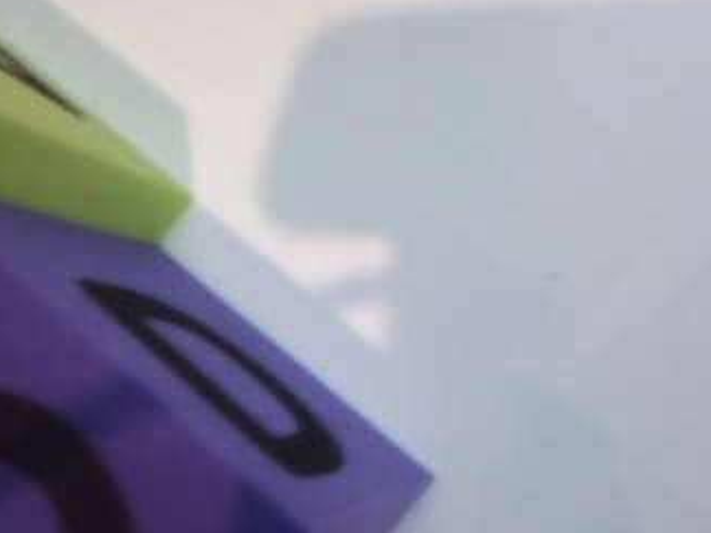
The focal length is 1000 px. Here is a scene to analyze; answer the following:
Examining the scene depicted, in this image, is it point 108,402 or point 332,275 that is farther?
point 332,275

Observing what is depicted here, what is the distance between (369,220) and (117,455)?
0.189 feet

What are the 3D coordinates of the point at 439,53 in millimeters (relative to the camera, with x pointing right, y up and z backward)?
(11, 27, -132)

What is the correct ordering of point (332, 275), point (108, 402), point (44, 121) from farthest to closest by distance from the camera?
1. point (332, 275)
2. point (44, 121)
3. point (108, 402)

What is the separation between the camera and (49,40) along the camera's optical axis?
14.8 centimetres

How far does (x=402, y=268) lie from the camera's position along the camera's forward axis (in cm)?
13.0

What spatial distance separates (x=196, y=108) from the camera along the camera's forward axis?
0.141 m

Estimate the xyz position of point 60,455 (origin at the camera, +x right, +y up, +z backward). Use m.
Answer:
(-0.025, -0.016, -0.085)

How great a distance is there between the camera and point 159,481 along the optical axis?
0.082 metres

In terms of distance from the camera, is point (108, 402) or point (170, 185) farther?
point (170, 185)

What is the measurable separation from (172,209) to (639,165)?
61 mm

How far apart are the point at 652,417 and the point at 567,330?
0.015 meters

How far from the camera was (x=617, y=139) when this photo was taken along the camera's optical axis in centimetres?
12.5

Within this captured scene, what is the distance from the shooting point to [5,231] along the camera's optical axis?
98 millimetres

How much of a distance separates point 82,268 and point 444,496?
5.4cm

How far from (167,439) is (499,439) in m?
0.054

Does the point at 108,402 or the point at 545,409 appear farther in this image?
the point at 545,409

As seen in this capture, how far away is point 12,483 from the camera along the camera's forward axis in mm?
85

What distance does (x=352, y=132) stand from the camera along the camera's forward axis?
0.134 meters

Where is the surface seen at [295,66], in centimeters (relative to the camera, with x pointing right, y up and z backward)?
(-0.8, 2.7, -13.7)

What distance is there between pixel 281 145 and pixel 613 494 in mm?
62

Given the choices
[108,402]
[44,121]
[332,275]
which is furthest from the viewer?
[332,275]

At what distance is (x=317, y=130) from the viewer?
135mm
